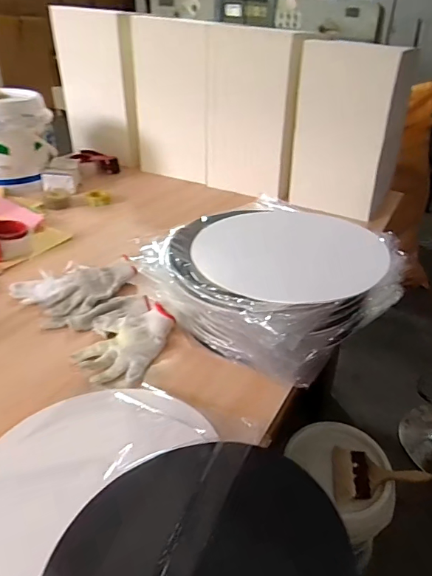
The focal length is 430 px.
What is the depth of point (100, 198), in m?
1.24
